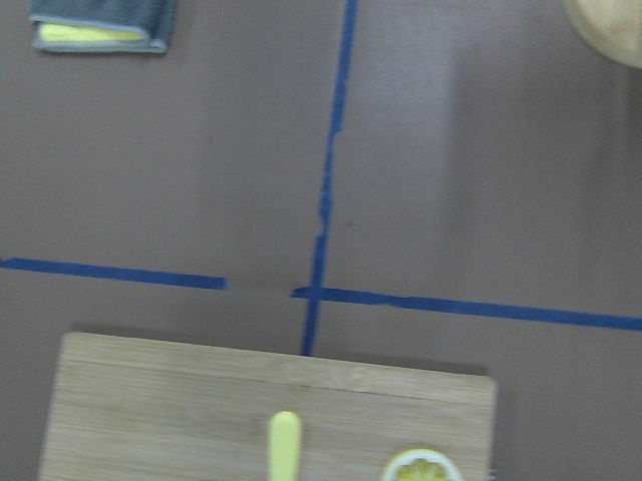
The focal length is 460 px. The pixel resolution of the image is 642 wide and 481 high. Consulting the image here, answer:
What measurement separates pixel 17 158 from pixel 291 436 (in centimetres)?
32.3

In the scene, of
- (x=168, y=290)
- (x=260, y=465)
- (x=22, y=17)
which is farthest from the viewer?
(x=22, y=17)

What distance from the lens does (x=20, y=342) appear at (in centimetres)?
37.8

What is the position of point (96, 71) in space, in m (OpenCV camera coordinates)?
(-0.193, -0.143, 0.396)

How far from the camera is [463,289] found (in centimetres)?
35.9

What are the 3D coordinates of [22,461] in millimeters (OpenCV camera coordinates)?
(-239, 178, 368)

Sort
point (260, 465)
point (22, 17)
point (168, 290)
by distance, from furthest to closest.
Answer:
point (22, 17) > point (168, 290) > point (260, 465)

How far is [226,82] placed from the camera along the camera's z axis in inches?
15.26

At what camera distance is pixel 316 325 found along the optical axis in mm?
364

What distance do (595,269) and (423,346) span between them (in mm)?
143

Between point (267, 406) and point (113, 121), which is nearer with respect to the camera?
point (267, 406)

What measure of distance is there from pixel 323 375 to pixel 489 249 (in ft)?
0.524

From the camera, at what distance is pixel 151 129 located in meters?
0.388

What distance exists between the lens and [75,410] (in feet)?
1.159

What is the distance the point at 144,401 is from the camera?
0.350 meters

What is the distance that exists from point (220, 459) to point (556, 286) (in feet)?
0.933

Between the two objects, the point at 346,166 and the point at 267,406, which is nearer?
the point at 267,406

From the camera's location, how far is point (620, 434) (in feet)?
1.120

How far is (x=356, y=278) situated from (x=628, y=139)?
238 millimetres

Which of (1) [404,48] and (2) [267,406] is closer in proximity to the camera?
(2) [267,406]

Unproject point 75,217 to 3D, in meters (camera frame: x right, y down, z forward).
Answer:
(-0.205, -0.018, 0.385)

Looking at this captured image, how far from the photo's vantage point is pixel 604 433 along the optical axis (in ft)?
1.123

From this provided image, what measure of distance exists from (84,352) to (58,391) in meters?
0.036
